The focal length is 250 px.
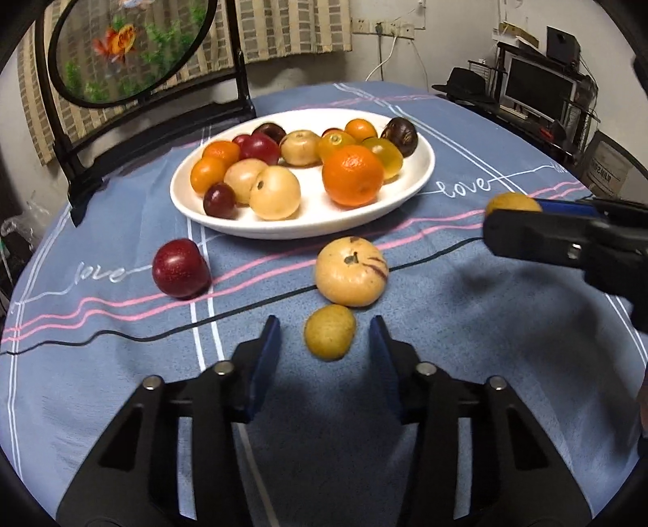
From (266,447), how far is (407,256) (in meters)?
0.14

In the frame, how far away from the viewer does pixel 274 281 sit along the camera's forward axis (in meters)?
0.15

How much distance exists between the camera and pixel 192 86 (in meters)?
0.28

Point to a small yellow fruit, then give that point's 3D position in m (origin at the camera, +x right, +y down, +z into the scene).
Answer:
(330,332), at (0.003, 0.035, 0.113)

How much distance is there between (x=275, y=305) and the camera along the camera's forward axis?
14.3 cm

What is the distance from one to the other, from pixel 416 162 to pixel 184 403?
244 mm

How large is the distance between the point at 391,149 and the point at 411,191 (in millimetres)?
62

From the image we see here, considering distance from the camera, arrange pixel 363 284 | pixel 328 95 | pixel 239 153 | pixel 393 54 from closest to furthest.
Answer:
pixel 363 284 → pixel 239 153 → pixel 328 95 → pixel 393 54

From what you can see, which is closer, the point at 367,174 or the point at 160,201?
the point at 367,174

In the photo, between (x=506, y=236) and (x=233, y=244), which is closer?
(x=506, y=236)

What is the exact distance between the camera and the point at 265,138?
8.45 inches

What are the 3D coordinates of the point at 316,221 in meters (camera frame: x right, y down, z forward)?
(-0.004, -0.020, 0.137)

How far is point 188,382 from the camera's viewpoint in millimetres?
74

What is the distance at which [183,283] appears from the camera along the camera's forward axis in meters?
0.14

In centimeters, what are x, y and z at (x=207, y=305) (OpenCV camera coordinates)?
(-7.4, 3.1, 14.5)

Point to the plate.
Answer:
(420, 178)

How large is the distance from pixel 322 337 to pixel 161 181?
0.28m

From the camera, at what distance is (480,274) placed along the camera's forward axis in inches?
5.70

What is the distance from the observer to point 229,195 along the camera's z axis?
0.568 feet
